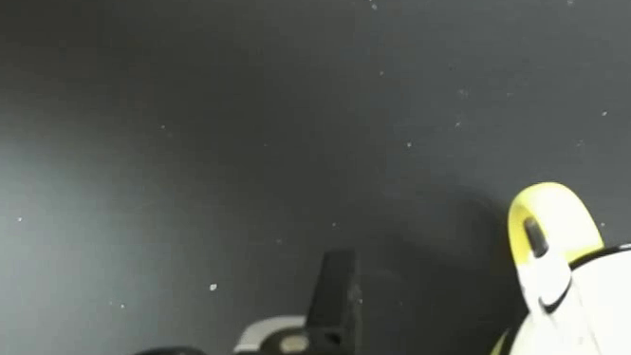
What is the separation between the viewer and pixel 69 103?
32.4 cm

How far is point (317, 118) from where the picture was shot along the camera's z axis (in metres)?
0.31

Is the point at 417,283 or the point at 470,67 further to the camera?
the point at 470,67

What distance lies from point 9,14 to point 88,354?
161 millimetres

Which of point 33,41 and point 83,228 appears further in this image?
point 33,41

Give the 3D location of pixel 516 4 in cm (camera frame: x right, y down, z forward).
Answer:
(9.4, -8.1, 31.7)

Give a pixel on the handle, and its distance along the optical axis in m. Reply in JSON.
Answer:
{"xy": [572, 223], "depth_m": 0.205}

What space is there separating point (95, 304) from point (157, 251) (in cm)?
3.1

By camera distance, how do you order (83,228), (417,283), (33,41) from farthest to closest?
(33,41) → (83,228) → (417,283)

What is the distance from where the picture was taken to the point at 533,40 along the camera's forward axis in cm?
31.1

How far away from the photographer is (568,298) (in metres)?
0.18

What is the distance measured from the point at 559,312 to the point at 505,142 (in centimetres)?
12.9

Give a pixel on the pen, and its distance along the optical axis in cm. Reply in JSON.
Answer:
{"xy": [580, 334], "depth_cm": 18.6}

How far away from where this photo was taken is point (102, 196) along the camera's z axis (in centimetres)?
30.9

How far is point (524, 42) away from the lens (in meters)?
0.31

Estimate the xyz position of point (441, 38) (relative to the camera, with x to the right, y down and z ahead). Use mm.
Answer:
(58, -64, 316)

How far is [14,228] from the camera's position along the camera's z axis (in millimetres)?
308

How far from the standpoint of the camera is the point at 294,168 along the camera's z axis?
0.995ft

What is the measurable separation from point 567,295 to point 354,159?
139 millimetres
